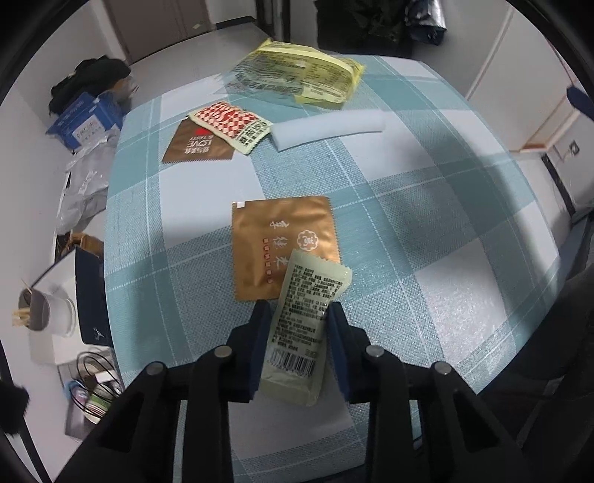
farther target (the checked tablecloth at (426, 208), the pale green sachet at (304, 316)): The checked tablecloth.
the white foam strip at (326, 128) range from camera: 0.165 meters.
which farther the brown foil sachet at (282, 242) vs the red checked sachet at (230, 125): The red checked sachet.
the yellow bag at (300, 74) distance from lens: 0.159 meters.
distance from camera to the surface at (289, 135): 0.159 meters.
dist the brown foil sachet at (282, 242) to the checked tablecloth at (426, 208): 0.111 meters.
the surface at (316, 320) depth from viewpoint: 0.111 meters.
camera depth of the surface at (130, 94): 0.854 meters.
